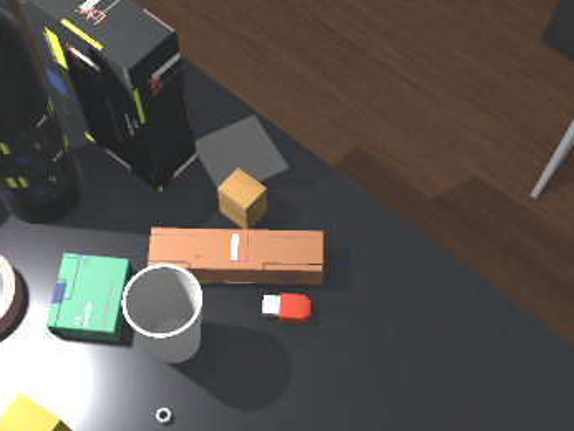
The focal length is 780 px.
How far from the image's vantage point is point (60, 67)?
790 millimetres

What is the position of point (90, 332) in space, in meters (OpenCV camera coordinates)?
(-0.193, 0.115, 0.760)

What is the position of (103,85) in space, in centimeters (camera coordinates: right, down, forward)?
(-17.2, -12.2, 74.6)

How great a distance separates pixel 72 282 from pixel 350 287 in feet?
0.929

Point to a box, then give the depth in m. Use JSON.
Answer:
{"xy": [110, 68], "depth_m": 0.706}

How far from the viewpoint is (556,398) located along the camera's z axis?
0.753 metres

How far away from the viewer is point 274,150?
888mm

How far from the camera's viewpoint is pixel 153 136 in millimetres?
781

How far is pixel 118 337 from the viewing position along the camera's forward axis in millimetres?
774

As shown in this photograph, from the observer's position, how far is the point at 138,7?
718mm

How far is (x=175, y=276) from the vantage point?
716 mm

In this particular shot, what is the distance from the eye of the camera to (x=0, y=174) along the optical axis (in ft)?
2.480
